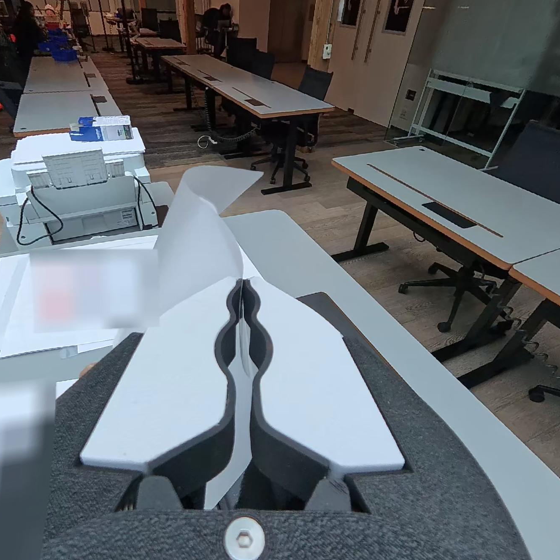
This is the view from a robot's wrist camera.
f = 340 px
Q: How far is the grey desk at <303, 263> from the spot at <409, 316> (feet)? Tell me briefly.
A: Straight line: 6.2 feet.
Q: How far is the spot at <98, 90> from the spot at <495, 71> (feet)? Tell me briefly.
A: Straight line: 13.3 feet.
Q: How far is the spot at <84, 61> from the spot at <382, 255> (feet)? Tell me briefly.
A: Straight line: 15.6 feet.
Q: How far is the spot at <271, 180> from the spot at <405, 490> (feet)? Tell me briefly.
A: Straight line: 12.6 feet.
